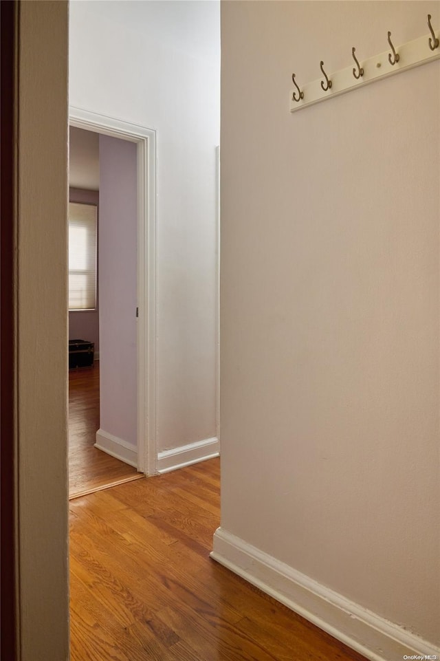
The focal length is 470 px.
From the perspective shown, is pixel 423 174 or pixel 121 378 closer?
pixel 423 174

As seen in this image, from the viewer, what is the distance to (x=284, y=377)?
169 centimetres

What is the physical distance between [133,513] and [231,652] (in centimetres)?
108

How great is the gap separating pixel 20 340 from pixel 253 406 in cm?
126

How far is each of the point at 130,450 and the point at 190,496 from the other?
0.68m

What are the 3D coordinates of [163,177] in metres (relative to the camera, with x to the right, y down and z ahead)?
(-0.35, -0.95, 2.91)

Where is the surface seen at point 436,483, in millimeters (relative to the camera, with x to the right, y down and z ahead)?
(590, 417, 1276)

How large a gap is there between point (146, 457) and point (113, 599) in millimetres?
1207

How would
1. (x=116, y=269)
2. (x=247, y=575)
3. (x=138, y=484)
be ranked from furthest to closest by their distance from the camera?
(x=116, y=269) > (x=138, y=484) > (x=247, y=575)

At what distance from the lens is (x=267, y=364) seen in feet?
5.76

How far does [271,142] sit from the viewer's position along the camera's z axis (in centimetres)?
172

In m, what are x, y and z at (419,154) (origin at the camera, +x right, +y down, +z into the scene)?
(0.55, -0.48, 1.29)

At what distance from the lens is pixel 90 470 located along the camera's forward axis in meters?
2.98

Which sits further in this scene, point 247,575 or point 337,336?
point 247,575

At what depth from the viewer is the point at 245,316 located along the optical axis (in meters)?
1.84

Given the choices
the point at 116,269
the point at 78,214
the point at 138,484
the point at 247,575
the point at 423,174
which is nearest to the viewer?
the point at 423,174

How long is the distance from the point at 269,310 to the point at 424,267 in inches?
23.5

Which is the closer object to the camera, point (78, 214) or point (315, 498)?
point (315, 498)

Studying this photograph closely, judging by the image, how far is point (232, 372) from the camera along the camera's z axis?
191cm

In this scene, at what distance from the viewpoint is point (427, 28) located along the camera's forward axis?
4.12 feet

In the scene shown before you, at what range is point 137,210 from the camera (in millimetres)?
2932

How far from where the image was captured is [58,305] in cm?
69

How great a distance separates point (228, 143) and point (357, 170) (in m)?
0.65
